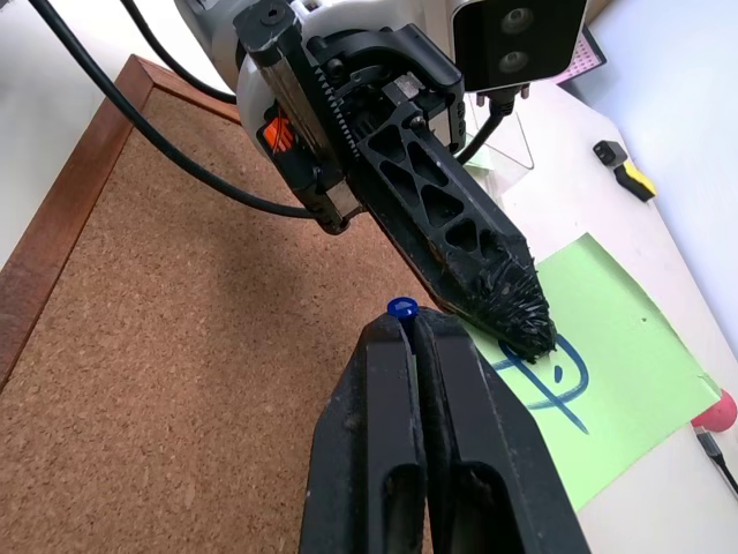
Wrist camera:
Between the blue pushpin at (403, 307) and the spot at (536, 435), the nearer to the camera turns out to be the spot at (536, 435).
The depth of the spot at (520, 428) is 64 millimetres.
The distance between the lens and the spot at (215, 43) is 171 millimetres.
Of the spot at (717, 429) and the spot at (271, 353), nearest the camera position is the spot at (271, 353).
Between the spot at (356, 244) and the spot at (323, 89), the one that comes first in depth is the spot at (323, 89).
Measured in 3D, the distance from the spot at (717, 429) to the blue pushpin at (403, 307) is 478 millimetres.
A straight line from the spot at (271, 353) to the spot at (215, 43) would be 133 millimetres long.
